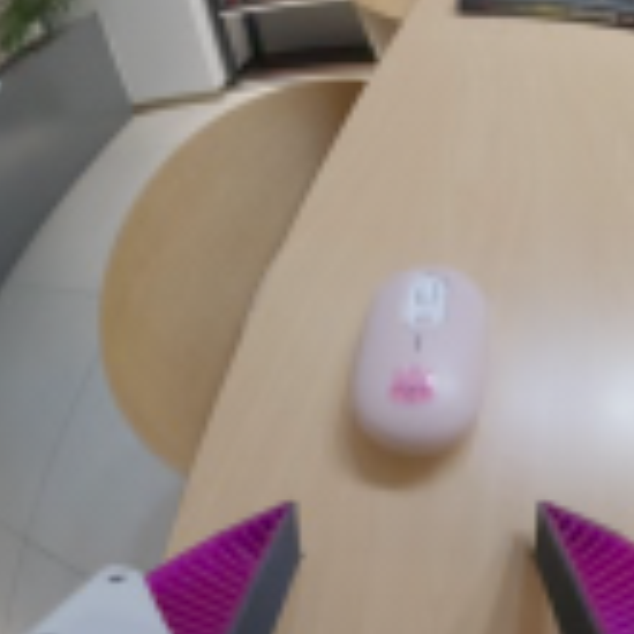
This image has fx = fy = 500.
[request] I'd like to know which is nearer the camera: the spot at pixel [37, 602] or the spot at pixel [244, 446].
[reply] the spot at pixel [244, 446]
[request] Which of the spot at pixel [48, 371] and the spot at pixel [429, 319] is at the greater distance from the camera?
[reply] the spot at pixel [48, 371]
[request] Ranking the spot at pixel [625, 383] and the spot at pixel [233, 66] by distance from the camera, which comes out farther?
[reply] the spot at pixel [233, 66]
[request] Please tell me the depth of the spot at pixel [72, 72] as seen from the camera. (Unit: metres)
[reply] about 2.003 m
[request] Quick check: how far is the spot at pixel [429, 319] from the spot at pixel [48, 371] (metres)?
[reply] about 1.547 m
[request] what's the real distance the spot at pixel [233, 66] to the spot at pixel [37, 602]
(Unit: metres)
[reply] about 2.382 m
